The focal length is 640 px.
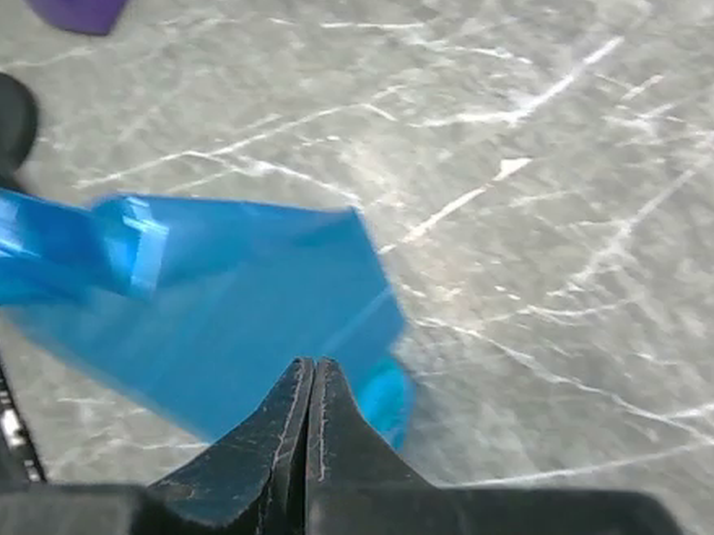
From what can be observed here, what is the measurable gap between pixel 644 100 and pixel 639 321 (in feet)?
0.523

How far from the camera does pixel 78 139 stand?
0.551m

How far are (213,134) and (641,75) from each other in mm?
326

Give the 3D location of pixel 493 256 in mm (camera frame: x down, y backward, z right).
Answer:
(-8, -450, 95)

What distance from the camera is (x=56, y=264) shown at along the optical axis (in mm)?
120

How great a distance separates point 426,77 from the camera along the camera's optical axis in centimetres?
49.9

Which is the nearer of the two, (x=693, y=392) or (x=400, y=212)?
(x=693, y=392)

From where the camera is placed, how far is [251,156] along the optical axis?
511 mm

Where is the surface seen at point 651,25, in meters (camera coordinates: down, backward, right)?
(-0.175, -0.474, 0.213)

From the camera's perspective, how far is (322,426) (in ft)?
0.330

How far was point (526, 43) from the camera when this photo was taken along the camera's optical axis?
49.0 cm

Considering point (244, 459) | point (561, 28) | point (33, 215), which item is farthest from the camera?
point (561, 28)

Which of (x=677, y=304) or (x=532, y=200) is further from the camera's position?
(x=532, y=200)

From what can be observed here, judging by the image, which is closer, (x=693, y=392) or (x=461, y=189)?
(x=693, y=392)

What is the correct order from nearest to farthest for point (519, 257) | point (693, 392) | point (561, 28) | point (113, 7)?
point (693, 392) < point (519, 257) < point (561, 28) < point (113, 7)

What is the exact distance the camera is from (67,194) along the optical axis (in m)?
0.538

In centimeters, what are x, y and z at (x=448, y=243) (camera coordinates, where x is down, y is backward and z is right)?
(-1.7, -45.9, 6.4)

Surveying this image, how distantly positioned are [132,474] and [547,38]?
1.467ft

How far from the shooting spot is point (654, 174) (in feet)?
1.457

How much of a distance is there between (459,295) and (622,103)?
0.180m

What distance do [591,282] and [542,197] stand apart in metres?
0.069

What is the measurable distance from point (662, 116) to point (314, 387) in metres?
0.418

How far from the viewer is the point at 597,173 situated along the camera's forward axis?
1.484 ft
